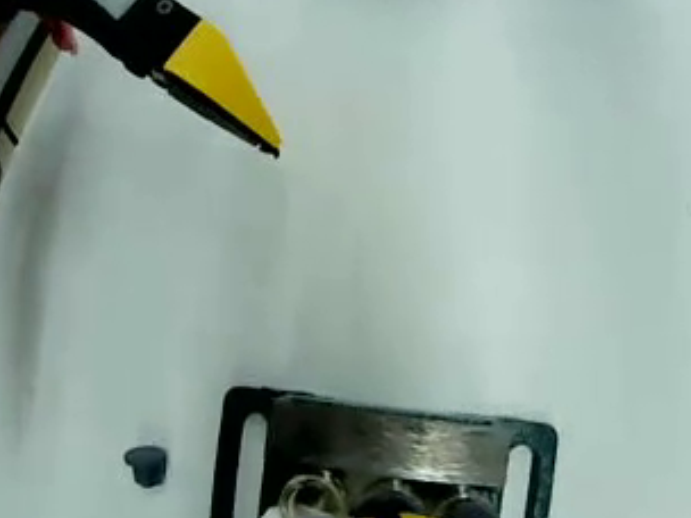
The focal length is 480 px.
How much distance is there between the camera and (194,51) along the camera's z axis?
0.434 ft

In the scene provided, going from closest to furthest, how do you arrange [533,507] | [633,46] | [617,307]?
[533,507] → [617,307] → [633,46]

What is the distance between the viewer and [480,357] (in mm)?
189

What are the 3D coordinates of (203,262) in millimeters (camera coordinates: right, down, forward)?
(-65, 1, 213)

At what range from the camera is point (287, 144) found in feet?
0.75

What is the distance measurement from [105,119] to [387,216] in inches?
6.85

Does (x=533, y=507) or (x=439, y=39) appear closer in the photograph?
(x=533, y=507)

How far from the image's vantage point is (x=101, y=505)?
182mm

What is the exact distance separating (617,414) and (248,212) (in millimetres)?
188

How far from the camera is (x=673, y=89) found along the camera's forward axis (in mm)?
224

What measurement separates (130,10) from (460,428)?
6.59 inches

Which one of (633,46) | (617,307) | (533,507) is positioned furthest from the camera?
(633,46)

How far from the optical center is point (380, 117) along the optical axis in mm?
229

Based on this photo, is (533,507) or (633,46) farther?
(633,46)

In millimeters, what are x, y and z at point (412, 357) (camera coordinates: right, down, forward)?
(27, 40, 192)

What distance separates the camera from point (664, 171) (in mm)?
208

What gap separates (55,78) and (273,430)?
0.905ft

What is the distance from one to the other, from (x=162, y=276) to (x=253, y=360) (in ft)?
0.20

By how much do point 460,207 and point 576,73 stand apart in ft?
0.36

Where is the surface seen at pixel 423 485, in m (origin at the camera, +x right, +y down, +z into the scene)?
(0.024, 0.069, 0.135)

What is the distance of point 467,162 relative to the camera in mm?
217

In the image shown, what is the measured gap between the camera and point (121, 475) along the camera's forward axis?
0.19 metres

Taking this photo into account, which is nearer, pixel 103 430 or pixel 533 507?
pixel 533 507
